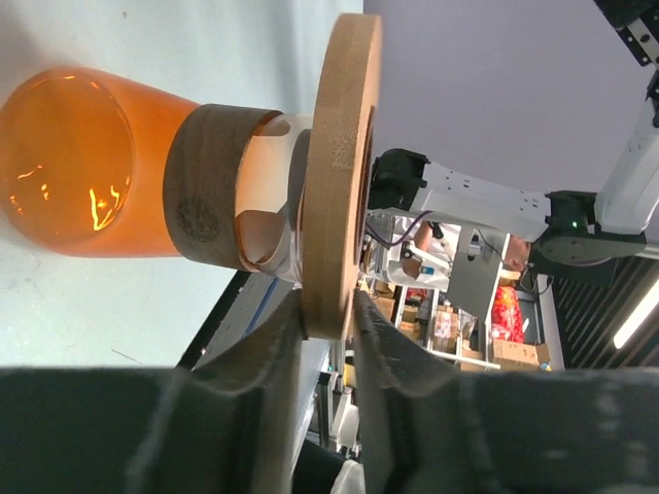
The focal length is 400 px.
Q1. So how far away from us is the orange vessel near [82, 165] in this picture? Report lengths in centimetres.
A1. 16

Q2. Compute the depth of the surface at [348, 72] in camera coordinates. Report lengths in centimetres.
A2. 11

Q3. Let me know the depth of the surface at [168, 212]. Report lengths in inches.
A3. 6

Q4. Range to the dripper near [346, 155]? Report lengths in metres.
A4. 0.10

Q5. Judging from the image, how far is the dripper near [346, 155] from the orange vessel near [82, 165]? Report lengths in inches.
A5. 5

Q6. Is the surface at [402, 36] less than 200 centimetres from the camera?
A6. Yes.

